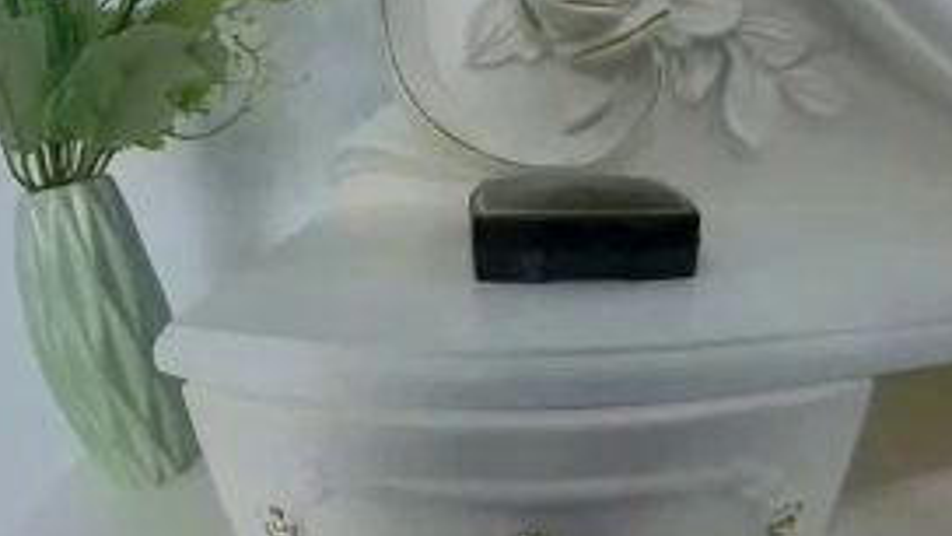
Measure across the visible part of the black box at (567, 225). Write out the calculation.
Actual size ≈ 6.4 cm
Opposite edges: (470, 225), (698, 225)
Apparent size = 698 - 470 = 228 px
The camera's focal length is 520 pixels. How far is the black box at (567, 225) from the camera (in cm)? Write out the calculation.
Distance from the camera = focal length × actual size / apparent size = 520 × 6.4 / 228 = 14.6 cm
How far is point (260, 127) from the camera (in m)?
0.24
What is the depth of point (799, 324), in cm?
11.7
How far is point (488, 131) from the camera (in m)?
0.22
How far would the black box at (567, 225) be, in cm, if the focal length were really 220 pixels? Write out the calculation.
Distance from the camera = focal length × actual size / apparent size = 220 × 6.4 / 228 = 6.2 cm
